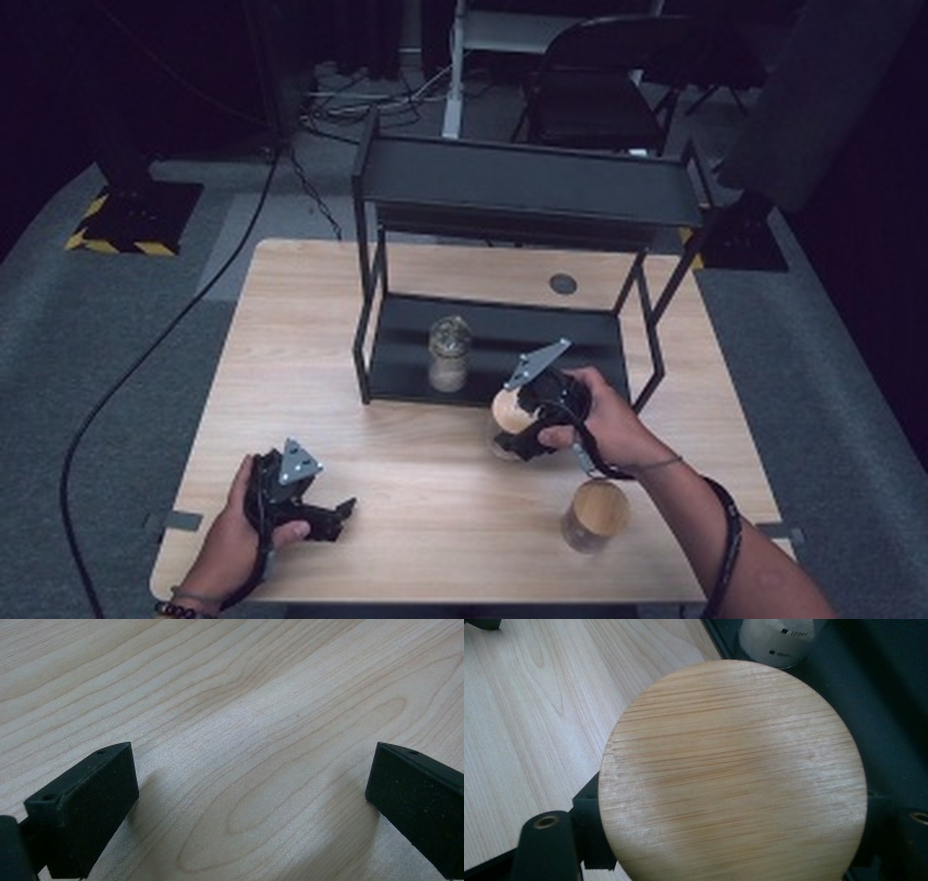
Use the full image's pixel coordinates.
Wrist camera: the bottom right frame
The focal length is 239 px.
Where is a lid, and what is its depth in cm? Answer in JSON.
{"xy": [731, 771], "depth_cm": 5.3}
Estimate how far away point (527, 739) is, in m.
0.18
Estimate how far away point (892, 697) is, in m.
0.19
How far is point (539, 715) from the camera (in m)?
0.19
